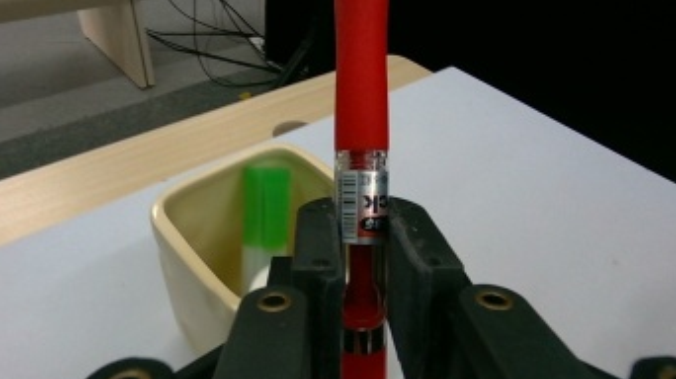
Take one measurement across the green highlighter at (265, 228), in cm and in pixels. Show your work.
Actual span ≈ 2.2 cm
Endpoints: (244, 228), (287, 228)
Apparent span = 287 - 244 = 43 px
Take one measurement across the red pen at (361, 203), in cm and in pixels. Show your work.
Actual span ≈ 1.2 cm
Endpoints: (338, 203), (386, 203)
Apparent span = 386 - 338 = 48 px
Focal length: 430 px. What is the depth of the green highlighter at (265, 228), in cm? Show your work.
Depth = focal length · actual span / apparent span = 430 · 2.2 / 43 = 22.0 cm
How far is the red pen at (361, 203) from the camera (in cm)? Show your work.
Depth = focal length · actual span / apparent span = 430 · 1.2 / 48 = 10.8 cm
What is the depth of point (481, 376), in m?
0.060
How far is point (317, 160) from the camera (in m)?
0.215
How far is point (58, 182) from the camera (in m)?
0.372
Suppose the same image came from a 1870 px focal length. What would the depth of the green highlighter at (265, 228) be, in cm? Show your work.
Depth = focal length · actual span / apparent span = 1870 · 2.2 / 43 = 95.7 cm
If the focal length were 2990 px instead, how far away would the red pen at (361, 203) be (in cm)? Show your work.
Depth = focal length · actual span / apparent span = 2990 · 1.2 / 48 = 74.8 cm
